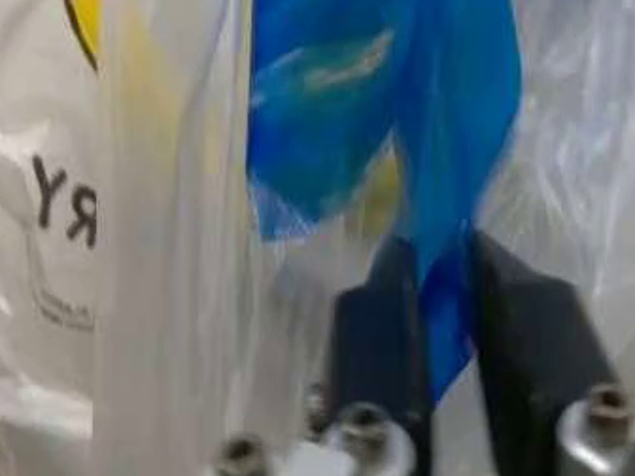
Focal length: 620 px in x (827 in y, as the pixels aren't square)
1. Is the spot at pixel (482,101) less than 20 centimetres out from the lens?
Yes
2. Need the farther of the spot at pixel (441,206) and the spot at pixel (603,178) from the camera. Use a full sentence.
Of the pair the spot at pixel (441,206) and the spot at pixel (603,178), the one farther out is the spot at pixel (603,178).
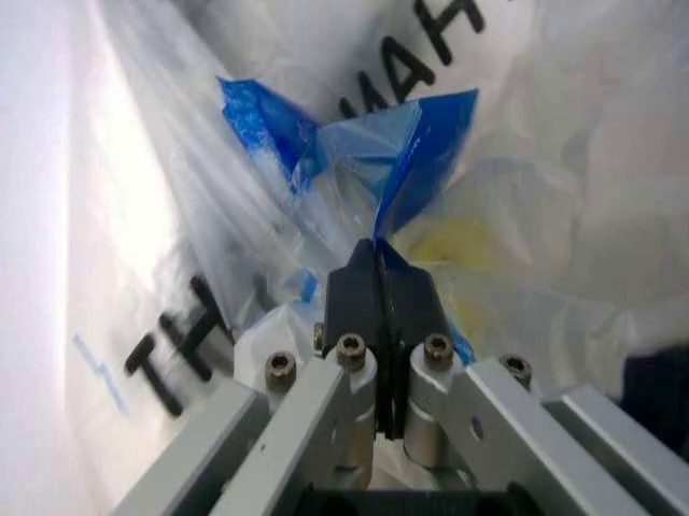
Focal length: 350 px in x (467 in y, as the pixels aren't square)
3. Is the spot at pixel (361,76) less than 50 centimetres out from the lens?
Yes
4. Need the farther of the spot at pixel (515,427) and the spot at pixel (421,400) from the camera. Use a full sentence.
Of the pair the spot at pixel (515,427) and the spot at pixel (421,400), the one farther out is the spot at pixel (421,400).
